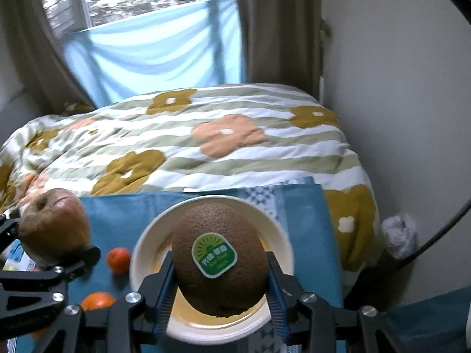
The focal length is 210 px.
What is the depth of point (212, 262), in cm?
9.4
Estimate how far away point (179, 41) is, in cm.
110.8
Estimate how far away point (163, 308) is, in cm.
7.9
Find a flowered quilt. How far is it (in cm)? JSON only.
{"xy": [184, 147], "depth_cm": 76.2}
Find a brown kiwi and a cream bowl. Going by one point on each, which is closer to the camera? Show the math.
Brown kiwi: at (220, 268), depth: about 9.2 cm
Cream bowl: at (146, 254), depth: about 27.0 cm
Depths: 9.2 < 27.0
Closer: brown kiwi
